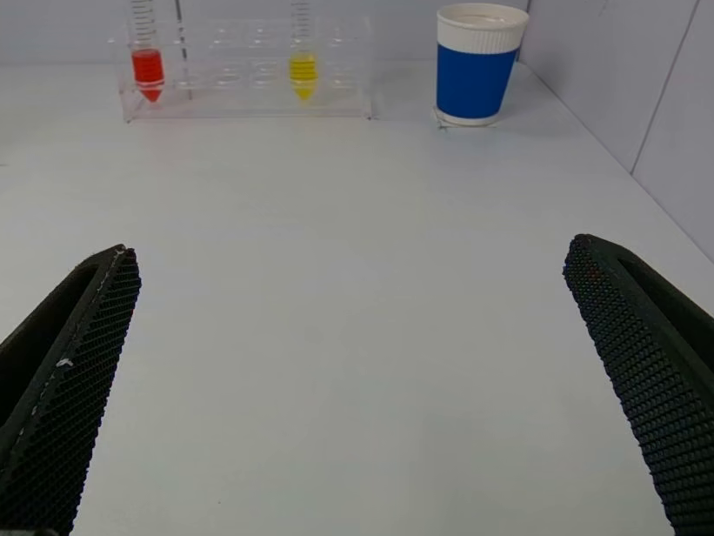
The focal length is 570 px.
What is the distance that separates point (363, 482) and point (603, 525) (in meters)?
0.093

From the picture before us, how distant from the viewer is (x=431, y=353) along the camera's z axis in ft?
0.972

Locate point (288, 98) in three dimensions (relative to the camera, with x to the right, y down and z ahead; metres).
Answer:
(-0.067, -0.161, 0.540)

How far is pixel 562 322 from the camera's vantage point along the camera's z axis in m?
0.320

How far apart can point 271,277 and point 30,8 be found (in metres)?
0.516

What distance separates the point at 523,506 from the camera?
22.9 cm

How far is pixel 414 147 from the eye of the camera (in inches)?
19.37

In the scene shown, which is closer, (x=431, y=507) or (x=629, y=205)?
(x=431, y=507)

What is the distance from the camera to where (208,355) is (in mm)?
286

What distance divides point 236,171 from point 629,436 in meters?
0.324

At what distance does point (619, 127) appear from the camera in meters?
0.482

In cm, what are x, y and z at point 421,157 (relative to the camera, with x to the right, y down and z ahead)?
(5.2, -9.1, 47.7)

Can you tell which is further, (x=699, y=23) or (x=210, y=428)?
(x=699, y=23)

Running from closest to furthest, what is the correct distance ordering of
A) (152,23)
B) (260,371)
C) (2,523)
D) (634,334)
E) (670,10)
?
(2,523) → (634,334) → (260,371) → (670,10) → (152,23)

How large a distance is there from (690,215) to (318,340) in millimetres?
272

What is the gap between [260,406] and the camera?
262mm

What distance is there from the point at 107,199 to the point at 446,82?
1.000 ft

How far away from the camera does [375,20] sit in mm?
663

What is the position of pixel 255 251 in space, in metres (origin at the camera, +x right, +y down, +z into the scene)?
(-0.066, -0.011, 0.362)

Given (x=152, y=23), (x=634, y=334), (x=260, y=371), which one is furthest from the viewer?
(x=152, y=23)

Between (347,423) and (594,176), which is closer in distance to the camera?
(347,423)

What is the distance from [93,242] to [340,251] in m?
0.164

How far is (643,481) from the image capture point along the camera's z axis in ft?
0.795
